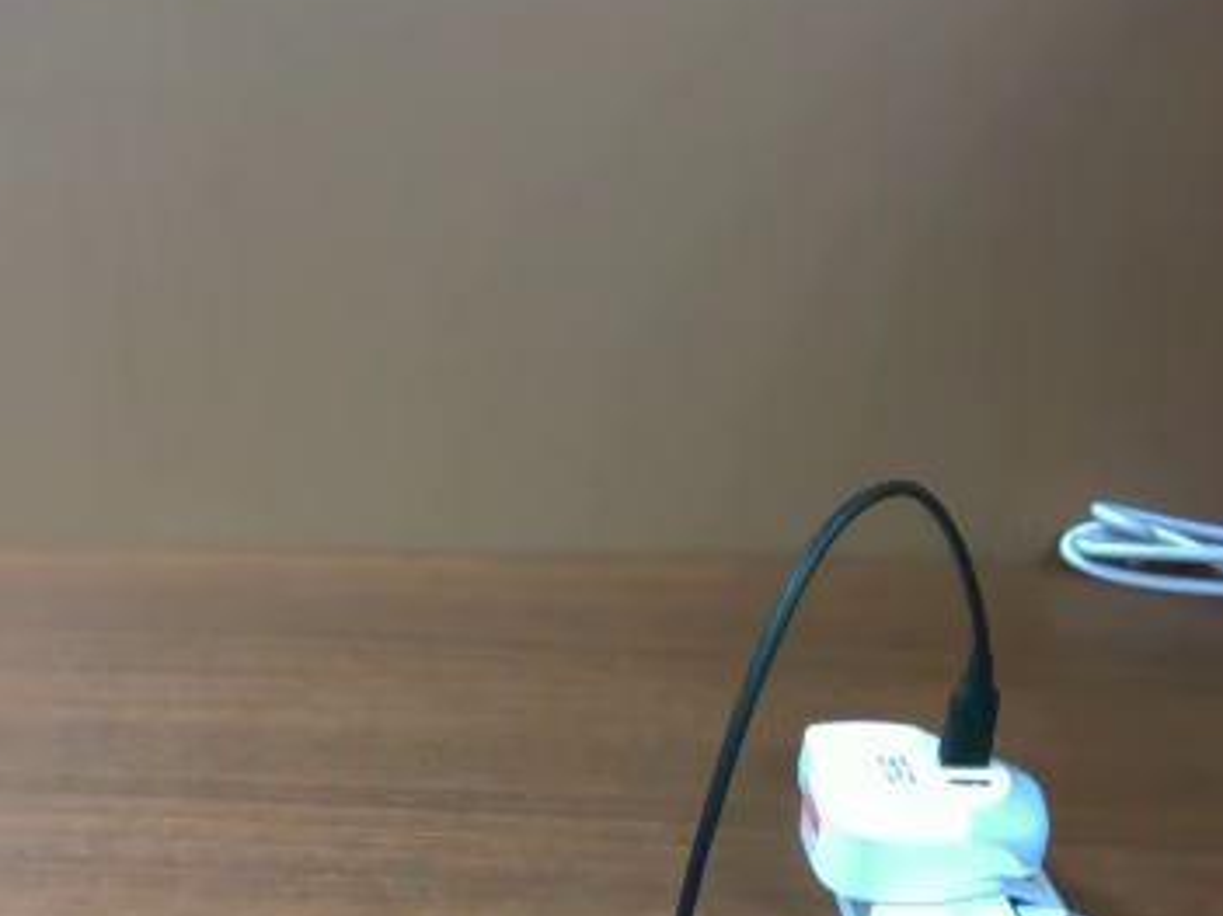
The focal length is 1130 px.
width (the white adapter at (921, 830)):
2.8 in
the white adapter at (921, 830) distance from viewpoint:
13.3 in
